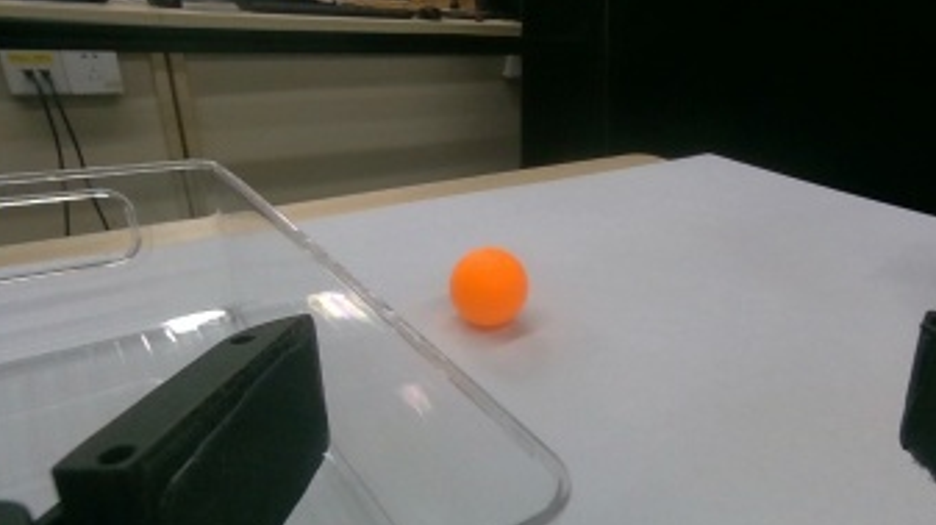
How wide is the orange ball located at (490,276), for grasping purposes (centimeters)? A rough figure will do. roughly 4 cm
